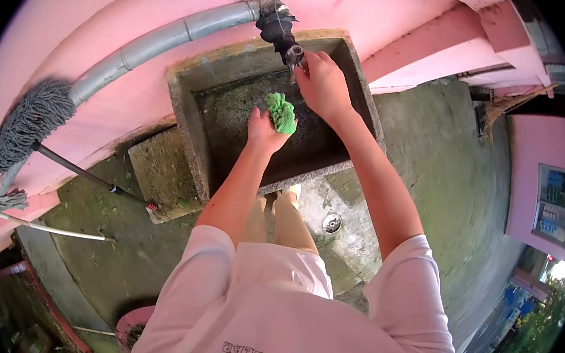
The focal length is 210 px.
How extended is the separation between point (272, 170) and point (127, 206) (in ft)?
4.007

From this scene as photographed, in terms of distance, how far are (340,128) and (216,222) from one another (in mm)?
234

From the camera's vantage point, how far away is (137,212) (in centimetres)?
122.0

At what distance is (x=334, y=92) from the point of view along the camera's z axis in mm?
267

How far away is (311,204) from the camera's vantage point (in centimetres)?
142.0

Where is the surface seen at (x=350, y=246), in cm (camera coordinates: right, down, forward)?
(54.2, 54.8, 152.6)

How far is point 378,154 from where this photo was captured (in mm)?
266

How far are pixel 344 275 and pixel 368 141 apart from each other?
1.693m

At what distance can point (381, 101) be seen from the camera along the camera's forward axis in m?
1.377

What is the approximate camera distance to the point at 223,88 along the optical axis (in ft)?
2.451

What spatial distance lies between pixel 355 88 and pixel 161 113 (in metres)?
0.872

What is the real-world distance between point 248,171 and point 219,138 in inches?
17.65

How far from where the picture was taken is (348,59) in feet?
1.937

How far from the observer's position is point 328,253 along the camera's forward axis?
1559mm

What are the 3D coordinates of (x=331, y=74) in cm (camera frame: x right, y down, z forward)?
(6.9, -14.7, 26.6)

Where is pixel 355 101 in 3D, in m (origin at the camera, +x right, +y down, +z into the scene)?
(0.257, -0.269, 0.671)

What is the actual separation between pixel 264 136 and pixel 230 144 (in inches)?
15.34

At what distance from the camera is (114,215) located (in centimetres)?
117.8
